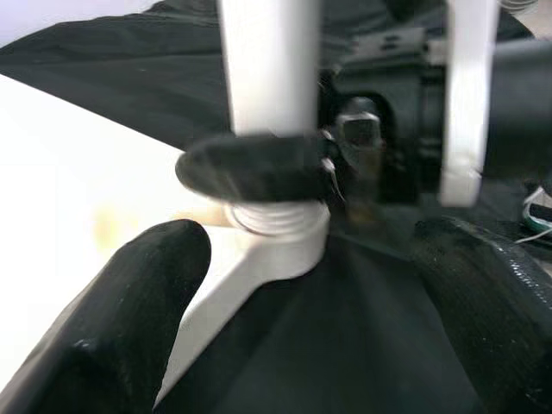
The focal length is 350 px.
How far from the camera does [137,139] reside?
22.8 centimetres

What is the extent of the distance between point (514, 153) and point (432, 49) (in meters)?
0.038

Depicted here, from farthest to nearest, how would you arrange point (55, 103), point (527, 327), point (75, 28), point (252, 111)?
point (75, 28) → point (55, 103) → point (252, 111) → point (527, 327)

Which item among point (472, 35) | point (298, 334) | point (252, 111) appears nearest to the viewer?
point (472, 35)

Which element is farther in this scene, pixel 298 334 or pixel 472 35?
pixel 298 334

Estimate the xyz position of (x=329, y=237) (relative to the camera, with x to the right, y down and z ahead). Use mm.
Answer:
(31, 20, 212)

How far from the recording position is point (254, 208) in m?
0.156

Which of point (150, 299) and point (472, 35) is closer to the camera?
point (150, 299)

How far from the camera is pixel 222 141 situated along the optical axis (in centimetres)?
11.4

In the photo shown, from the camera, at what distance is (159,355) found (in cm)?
7.0

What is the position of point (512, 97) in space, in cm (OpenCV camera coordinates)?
(6.3, -2.9, 9.4)

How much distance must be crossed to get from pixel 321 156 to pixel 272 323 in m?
0.105

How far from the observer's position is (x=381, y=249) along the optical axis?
0.660ft

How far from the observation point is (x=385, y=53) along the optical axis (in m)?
0.106

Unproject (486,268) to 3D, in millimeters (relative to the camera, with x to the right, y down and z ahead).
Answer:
(40, 12, 67)

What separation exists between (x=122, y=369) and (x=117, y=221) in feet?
0.482

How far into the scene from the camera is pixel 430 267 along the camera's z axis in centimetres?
8.7

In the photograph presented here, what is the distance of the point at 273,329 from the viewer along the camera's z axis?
0.565 feet

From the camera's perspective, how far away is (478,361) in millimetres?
69

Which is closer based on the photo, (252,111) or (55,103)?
(252,111)

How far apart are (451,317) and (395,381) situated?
0.088m

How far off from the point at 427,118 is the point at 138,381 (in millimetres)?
94

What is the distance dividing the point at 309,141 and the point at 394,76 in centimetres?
3.0
